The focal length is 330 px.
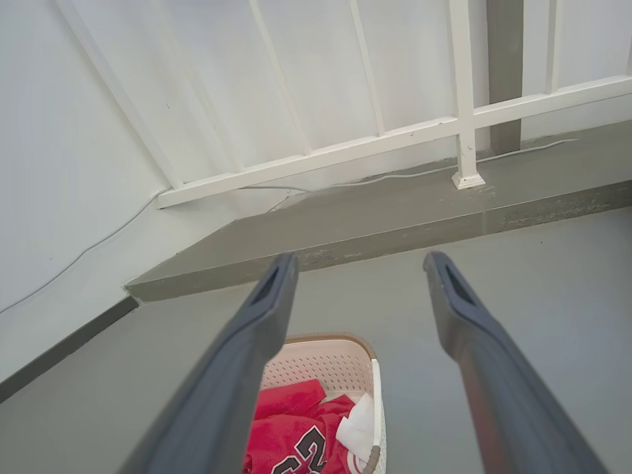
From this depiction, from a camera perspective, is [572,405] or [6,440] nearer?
[572,405]

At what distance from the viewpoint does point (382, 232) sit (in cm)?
81.5

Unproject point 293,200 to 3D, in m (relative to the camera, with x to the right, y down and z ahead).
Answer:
(-0.073, -0.124, 1.120)

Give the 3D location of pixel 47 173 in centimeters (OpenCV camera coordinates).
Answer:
(-64.4, -15.3, 82.6)

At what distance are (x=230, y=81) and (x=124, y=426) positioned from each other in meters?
0.925

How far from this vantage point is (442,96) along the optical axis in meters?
0.953

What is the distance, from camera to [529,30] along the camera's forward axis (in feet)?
2.630

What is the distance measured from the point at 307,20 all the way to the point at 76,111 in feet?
2.061

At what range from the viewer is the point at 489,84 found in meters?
0.942

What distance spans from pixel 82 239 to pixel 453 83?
1023 mm

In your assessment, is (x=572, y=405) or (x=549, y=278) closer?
(x=572, y=405)

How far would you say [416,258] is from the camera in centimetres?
79.8

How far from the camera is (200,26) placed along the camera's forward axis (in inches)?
36.23

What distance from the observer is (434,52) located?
885 mm

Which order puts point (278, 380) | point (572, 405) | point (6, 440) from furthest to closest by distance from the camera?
point (6, 440)
point (278, 380)
point (572, 405)

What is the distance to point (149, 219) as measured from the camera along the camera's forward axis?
0.996 metres

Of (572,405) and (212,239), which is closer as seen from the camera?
(572,405)

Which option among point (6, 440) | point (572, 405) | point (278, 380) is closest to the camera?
point (572, 405)

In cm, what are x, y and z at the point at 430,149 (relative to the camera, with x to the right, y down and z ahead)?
(37.1, -28.6, 102.7)

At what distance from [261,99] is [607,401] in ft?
3.532

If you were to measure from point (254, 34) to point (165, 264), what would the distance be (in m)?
0.722

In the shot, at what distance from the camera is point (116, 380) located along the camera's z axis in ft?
2.700

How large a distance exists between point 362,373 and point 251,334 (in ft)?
1.669
